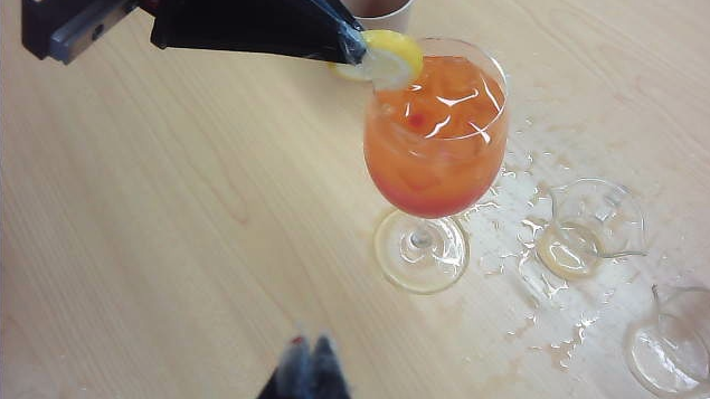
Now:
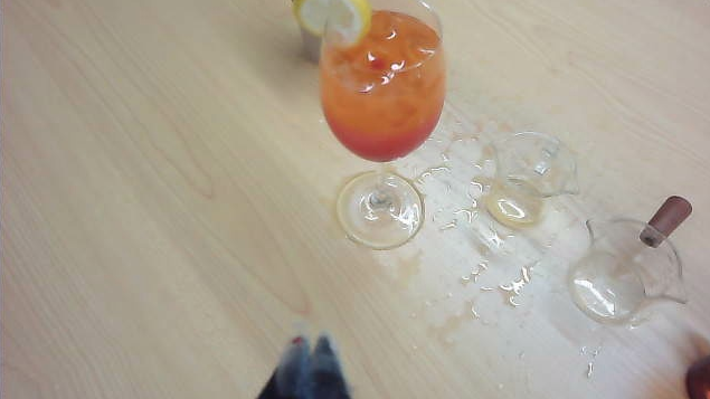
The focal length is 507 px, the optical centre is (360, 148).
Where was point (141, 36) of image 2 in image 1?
hidden
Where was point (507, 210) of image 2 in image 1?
[560, 257]
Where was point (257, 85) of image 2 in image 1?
[297, 101]
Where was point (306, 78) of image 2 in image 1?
[349, 96]
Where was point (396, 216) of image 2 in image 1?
[438, 257]
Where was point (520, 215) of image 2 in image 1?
[575, 264]
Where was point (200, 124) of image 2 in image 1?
[237, 142]
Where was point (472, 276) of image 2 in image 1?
[518, 331]
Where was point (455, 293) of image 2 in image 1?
[498, 349]
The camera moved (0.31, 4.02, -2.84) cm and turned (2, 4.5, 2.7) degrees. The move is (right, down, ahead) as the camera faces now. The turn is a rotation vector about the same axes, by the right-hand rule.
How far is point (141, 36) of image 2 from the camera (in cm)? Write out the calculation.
Same point in image 1: hidden, so can't triangulate
Estimated depth ~ 56.3 cm
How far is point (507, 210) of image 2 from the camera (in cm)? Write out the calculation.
Same point in image 1: (560, 257)
Lens distortion: small
Corrected for the turn = (560, 257) rotated by (-2, -4.5, -2.7) degrees = (522, 264)
Shift in y = 264 - 210 = 54 px
Pixels from centre = 264 - 148 = 116 px
Depth = (focal length * move down - pixels from centre * move ahead) / shift = (507 * 4.02 - 116 * (-2.84)) / 54 = (2038.14 - (-329.44)) / 54 = 2367.58 / 54 = 43.8 cm
